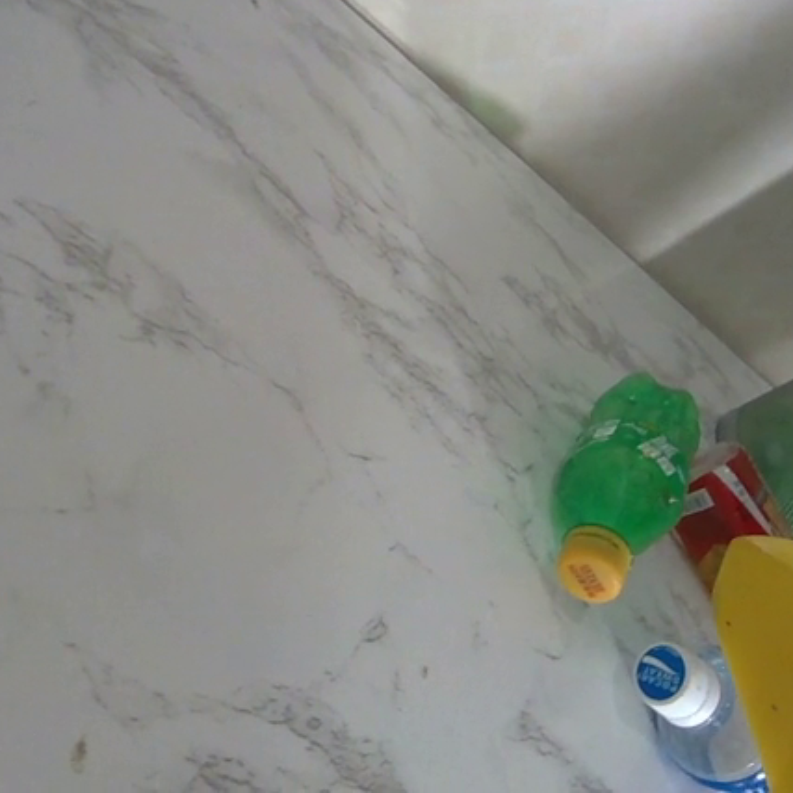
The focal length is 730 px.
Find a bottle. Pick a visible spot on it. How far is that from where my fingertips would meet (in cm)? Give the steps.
Where the fingertips would meet: at (350, 571), depth ~ 9.5 cm
Bottle: at (619, 487), depth ~ 35.5 cm
Ahead = object depth - fingertip depth = 35.5 - 9.5 = 26.0 cm
Right of the fingertips ~ 13.4 cm
Down from the fingertips ~ 4.1 cm
Distance = sqrt(ahead**2 + right**2 + down**2) = sqrt(26.0**2 + 13.4**2 + 4.1**2) = 29.5 cm
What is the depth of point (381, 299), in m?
0.374
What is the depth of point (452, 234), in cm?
45.9
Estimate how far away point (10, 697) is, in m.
0.183
